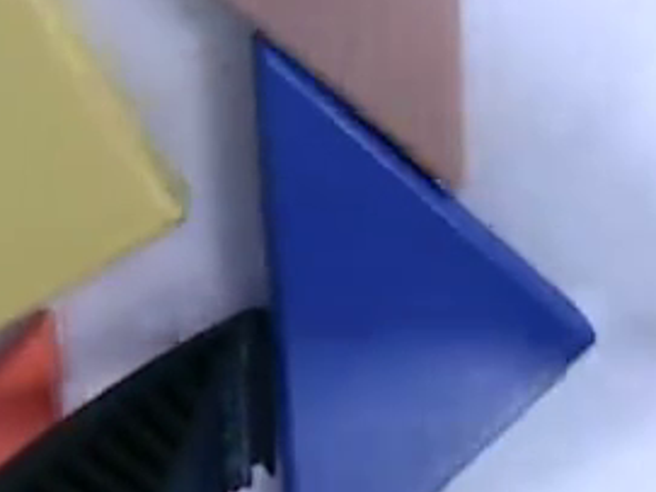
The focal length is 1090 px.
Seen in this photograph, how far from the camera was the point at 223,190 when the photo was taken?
0.109 meters

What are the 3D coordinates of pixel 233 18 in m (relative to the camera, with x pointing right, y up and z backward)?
(-0.009, 0.022, -0.102)

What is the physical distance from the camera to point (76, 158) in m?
0.103

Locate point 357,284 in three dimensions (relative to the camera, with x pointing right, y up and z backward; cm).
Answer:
(0.3, -0.4, -10.6)

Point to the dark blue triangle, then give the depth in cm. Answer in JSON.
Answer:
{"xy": [381, 311], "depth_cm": 10.7}

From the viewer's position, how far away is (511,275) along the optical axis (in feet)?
0.349

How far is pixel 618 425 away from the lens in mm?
121

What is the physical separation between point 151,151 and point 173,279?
1.4cm

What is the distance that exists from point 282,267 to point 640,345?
0.133ft

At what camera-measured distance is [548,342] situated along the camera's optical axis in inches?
4.28

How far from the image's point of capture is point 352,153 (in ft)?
0.334

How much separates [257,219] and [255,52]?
1.8 cm

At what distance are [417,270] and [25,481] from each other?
4.0cm

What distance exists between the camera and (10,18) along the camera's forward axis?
98mm

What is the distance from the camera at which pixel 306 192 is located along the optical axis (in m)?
0.103
